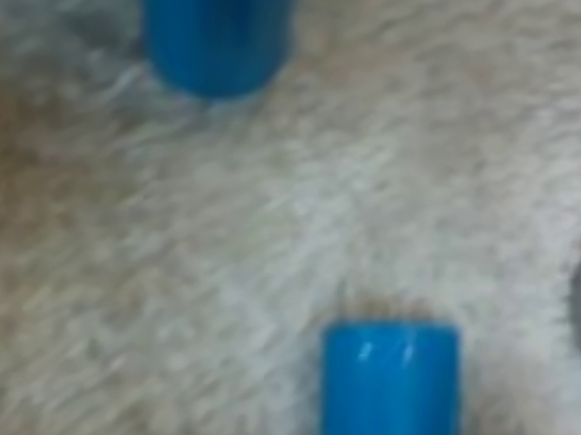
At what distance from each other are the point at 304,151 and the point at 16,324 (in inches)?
1.73

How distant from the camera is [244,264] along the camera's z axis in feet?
0.497

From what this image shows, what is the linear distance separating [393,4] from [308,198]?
27mm

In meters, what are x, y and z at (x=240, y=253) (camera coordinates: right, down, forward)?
(-0.007, 0.005, 0.151)

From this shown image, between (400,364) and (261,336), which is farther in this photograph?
(261,336)

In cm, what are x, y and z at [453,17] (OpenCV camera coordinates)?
(2.1, -2.5, 15.0)

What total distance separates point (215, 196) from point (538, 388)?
5.2 centimetres

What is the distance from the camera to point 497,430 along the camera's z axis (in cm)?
15.8

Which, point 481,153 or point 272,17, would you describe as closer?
point 272,17

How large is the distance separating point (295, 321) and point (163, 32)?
43 millimetres

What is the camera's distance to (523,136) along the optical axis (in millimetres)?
153

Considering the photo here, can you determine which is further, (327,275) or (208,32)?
(327,275)

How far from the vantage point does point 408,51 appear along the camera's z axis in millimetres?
150

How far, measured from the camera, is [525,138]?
15.3 centimetres

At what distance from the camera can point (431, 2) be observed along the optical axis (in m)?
0.149

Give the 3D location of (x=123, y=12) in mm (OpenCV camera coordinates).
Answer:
(-21, -25, 146)

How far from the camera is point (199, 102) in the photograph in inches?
5.83

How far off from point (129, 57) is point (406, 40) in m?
0.035

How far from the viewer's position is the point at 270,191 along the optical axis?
0.151 metres

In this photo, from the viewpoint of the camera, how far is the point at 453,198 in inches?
6.02
